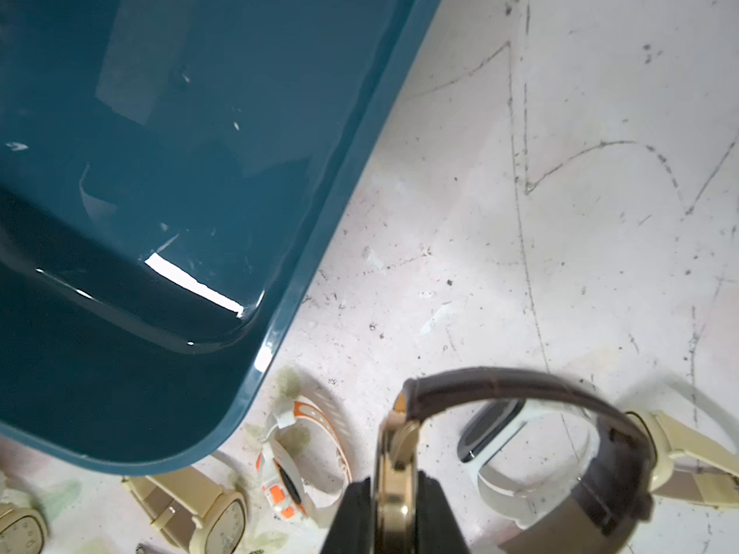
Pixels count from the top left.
Query: Of the spot at <76, 37> and the spot at <708, 502>, which has the smaller depth?
Result: the spot at <76, 37>
Query: Next: the spot at <90, 442> or the spot at <682, 313>, which is closer to the camera?
Result: the spot at <90, 442>
Query: How far apart, point to point, are the spot at <694, 286> and the spot at <76, 37>?
Result: about 28.1 centimetres
Query: What's the as-the-crow-flies distance from the spot at <682, 313> to the spot at <708, 502>?
Result: about 9.1 centimetres
Query: Can you estimate how far the spot at <19, 278> is from the spot at <55, 272>?
Result: about 1.2 centimetres
Query: depth from camera for the spot at <55, 272>
Result: about 18.5 centimetres
Query: Can you tell how far the spot at <694, 286> is from the camera?
Result: about 17.5 centimetres
Query: If I'm looking through this camera, how far away is the spot at <19, 278>?
Result: about 17.8 centimetres
